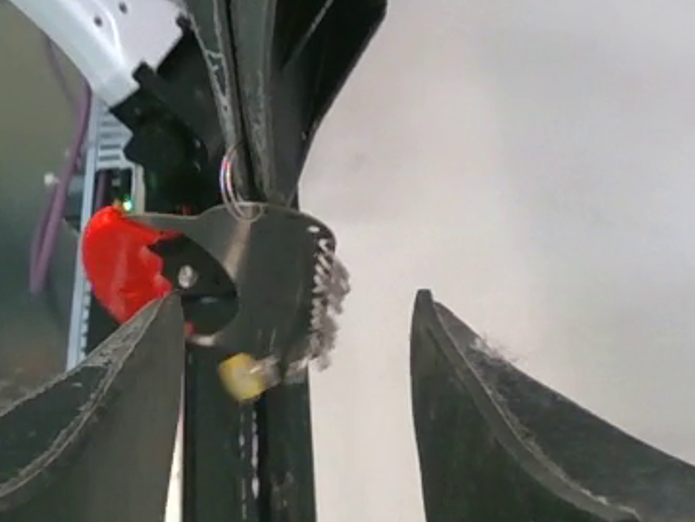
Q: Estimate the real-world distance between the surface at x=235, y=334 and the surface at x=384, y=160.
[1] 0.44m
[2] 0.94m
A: [1]
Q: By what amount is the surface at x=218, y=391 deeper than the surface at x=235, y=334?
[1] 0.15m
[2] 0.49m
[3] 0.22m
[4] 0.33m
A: [4]
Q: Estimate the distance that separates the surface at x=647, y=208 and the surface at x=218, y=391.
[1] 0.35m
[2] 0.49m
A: [1]
